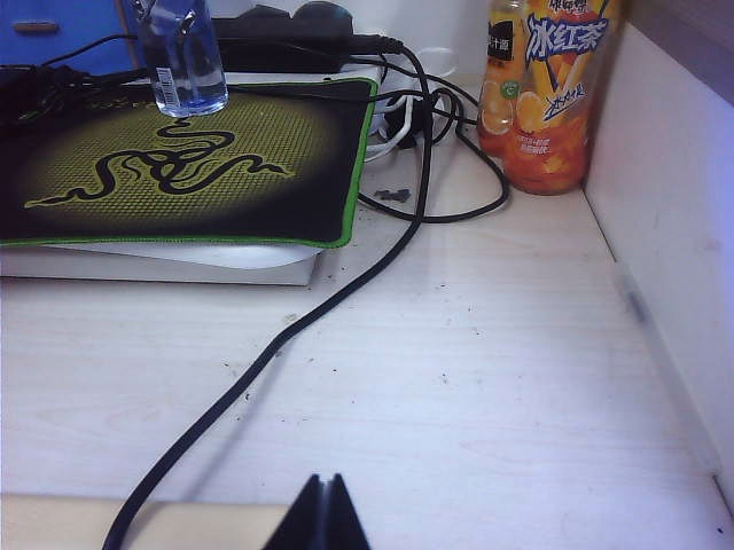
Please estimate how far the white side wall near (665, 229) lies from the spot at (295, 230).
Answer: 20.5 cm
Taking depth into account, what's the distance between the spot at (676, 206) and the spot at (337, 254)?
Answer: 21.0 cm
i need the depth for the white side wall near (665, 229)
Answer: 29.2 cm
distance camera the spot at (655, 209)
Answer: 30.4 cm
Is the spot at (569, 103) in front of the spot at (295, 230), as seen from the camera? (Y/N)
Answer: N
